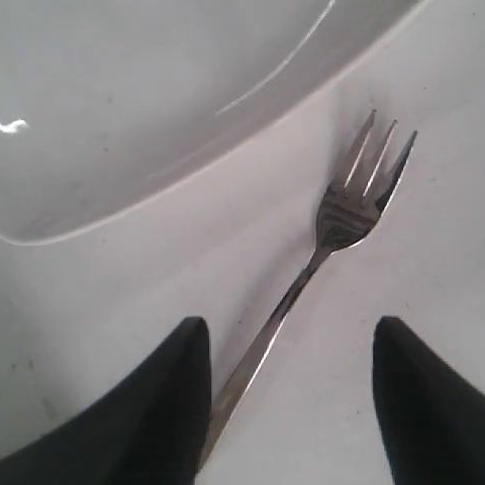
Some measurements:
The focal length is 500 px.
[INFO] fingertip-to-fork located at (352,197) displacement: right 2.4 centimetres, up 1.5 centimetres and forward 7.4 centimetres
